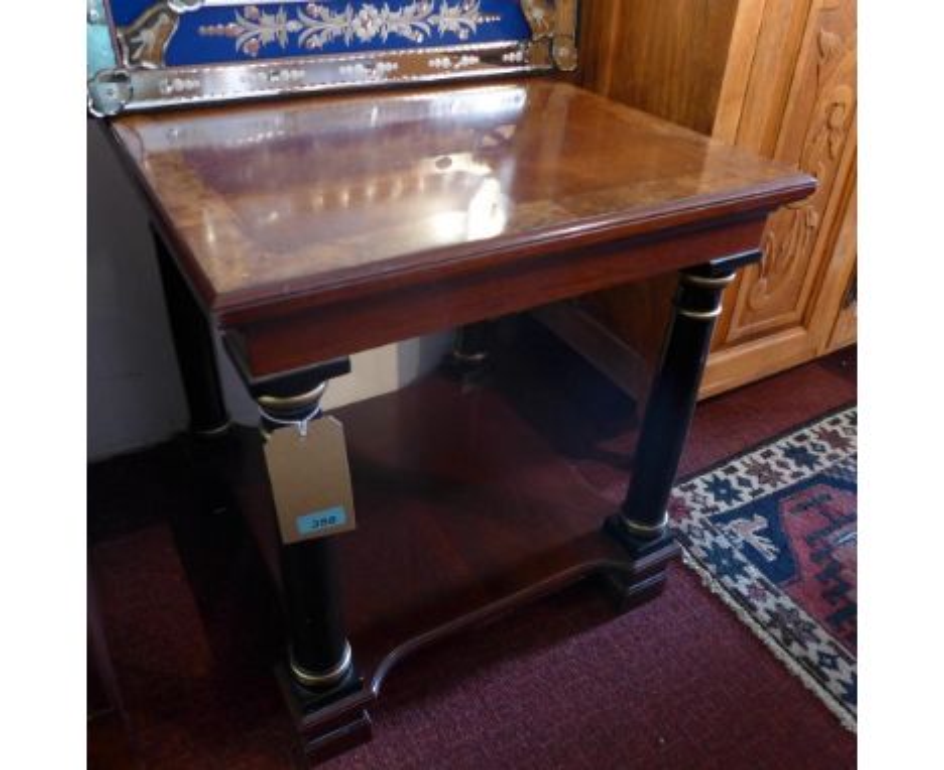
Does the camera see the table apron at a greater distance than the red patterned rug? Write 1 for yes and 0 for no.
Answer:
0
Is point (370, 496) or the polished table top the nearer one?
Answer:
the polished table top
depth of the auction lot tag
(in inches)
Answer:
approximately 38.1 in
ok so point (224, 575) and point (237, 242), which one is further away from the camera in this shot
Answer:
point (224, 575)
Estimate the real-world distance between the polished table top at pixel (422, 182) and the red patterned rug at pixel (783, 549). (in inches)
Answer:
approximately 27.9 in
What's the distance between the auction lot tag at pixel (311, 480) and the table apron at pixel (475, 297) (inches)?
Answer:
approximately 8.5 in
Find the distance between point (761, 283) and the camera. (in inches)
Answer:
approximately 62.0 in
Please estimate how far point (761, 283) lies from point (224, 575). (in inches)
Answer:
approximately 32.9 in
